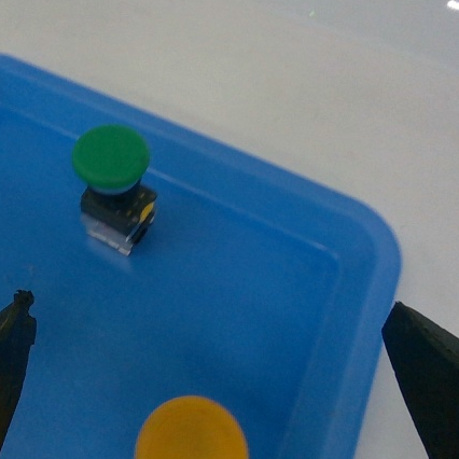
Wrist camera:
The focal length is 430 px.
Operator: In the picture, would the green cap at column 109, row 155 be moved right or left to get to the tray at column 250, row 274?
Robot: right
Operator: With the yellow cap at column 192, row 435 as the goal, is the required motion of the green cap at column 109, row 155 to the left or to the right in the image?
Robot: right
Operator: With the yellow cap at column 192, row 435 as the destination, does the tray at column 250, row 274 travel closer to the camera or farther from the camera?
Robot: closer
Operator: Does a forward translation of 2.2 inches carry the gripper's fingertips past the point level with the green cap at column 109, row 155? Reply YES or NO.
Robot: NO
